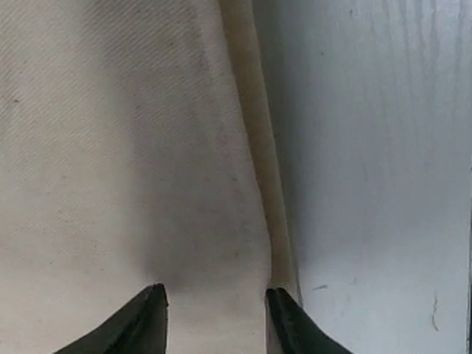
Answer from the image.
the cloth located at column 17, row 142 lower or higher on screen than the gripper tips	higher
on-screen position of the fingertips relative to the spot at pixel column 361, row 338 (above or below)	above
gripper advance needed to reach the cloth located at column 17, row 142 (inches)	0.6
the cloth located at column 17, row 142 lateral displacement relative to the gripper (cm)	left 4.5
